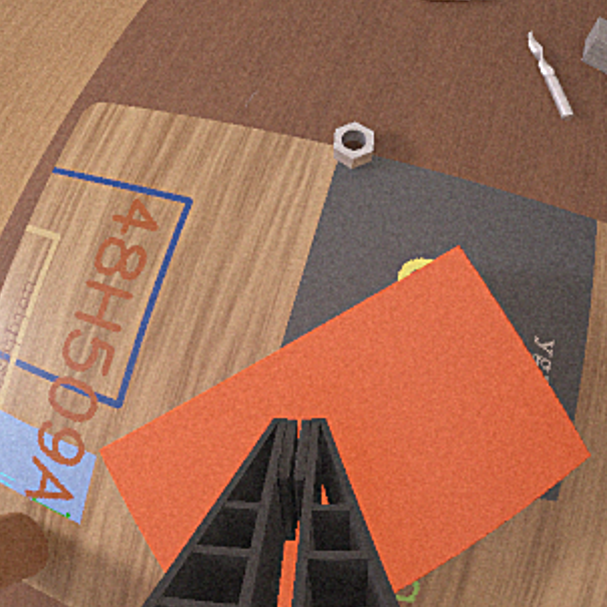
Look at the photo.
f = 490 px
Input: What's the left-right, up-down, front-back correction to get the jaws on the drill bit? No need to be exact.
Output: Right: 13 centimetres, then up: 10 centimetres, then forward: 20 centimetres
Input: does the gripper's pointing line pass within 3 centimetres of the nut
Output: No
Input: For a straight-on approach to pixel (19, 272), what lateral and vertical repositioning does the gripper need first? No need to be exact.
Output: Left: 16 centimetres, then up: 0 centimetres
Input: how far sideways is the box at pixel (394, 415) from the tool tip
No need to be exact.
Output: Right: 3 centimetres
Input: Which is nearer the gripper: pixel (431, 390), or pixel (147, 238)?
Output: Pixel (431, 390)
